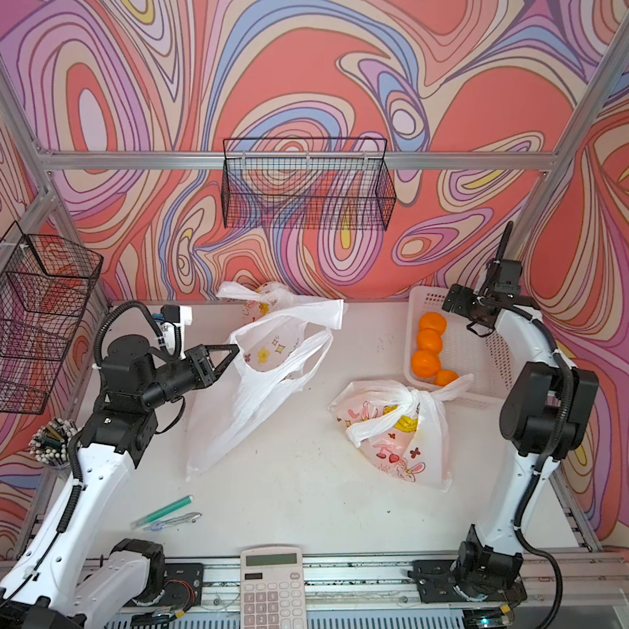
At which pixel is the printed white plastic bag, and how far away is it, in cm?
(403, 430), 83.2 cm
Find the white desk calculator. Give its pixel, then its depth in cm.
(273, 586), 73.0 cm
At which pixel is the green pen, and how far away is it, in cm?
(137, 522), 81.2 cm
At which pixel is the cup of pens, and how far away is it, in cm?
(50, 440), 77.1 cm
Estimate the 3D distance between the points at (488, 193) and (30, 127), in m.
1.080
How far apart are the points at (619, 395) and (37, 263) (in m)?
1.236
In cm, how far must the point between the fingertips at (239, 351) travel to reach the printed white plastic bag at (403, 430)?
39.8
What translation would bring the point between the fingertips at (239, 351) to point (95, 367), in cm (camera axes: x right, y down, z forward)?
-17.7, 1.7, -16.8
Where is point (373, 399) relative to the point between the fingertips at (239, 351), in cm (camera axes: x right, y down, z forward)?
27.1, 10.6, 13.9
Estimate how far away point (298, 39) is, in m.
0.763
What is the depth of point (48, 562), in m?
0.410
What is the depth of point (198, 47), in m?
0.772
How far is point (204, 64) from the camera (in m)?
0.792
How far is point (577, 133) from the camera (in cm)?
85.7
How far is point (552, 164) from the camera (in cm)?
91.3
